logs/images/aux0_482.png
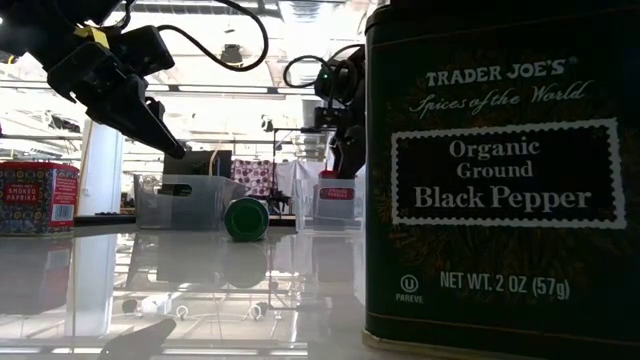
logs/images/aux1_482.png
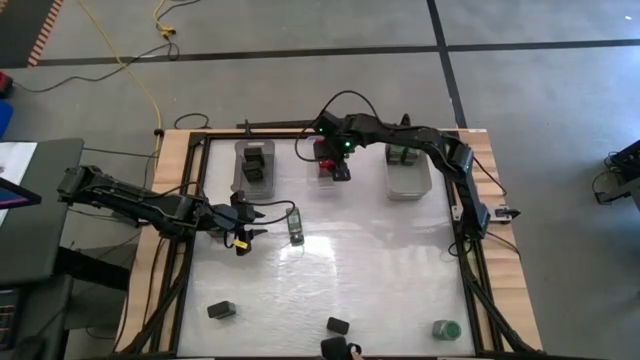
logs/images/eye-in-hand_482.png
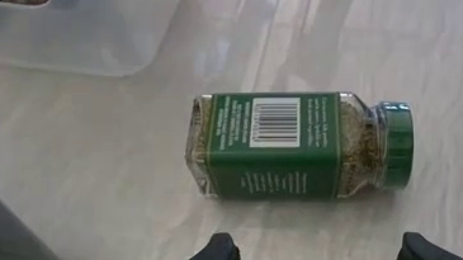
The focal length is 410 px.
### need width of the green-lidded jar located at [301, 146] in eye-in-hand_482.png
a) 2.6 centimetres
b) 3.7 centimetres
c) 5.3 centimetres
c)

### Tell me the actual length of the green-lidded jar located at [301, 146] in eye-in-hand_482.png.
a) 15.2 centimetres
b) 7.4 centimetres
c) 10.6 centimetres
c)

